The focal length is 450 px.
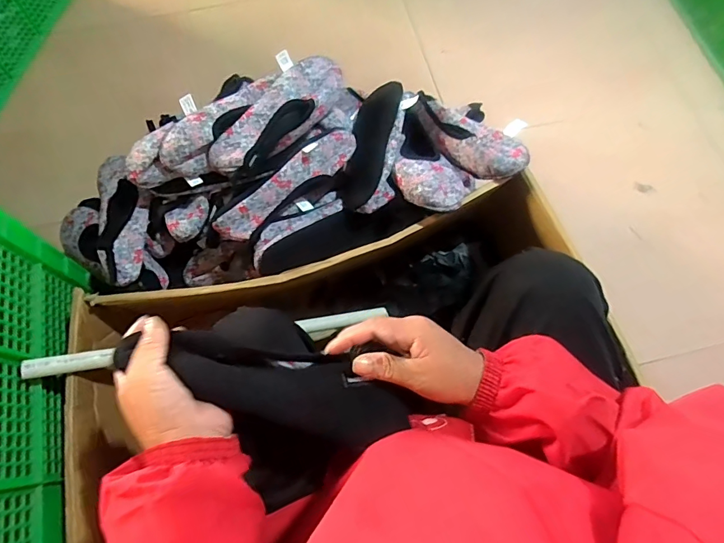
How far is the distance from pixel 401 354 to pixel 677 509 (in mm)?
203

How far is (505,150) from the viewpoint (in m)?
0.720

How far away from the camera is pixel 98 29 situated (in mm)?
1282

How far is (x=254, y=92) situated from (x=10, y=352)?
0.510 meters

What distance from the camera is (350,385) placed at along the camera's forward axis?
1.229 ft

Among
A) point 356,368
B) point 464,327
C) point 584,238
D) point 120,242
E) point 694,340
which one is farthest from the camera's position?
point 584,238

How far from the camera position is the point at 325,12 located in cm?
136.9

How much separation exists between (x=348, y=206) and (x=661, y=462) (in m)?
0.521

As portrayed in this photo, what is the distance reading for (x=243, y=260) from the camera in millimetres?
686

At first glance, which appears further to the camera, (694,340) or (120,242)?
(694,340)

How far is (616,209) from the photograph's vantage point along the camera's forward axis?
1.220 meters

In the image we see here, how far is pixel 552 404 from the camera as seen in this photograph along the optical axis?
13.86 inches

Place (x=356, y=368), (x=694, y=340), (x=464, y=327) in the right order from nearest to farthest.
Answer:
(x=356, y=368) < (x=464, y=327) < (x=694, y=340)

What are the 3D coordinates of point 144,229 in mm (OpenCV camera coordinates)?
(-372, -71, 748)

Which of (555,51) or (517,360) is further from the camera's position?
(555,51)

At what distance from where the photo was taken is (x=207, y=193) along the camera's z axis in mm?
756

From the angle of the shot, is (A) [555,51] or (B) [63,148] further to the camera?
(A) [555,51]

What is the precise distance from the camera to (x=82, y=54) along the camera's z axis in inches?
49.22

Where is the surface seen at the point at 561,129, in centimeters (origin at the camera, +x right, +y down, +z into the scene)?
(56.9, -40.8, 129.9)

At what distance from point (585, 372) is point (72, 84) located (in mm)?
1441

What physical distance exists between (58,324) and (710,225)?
139.1 centimetres

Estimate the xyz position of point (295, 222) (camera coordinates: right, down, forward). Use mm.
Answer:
(-105, -77, 703)

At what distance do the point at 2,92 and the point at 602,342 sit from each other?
143.5 cm
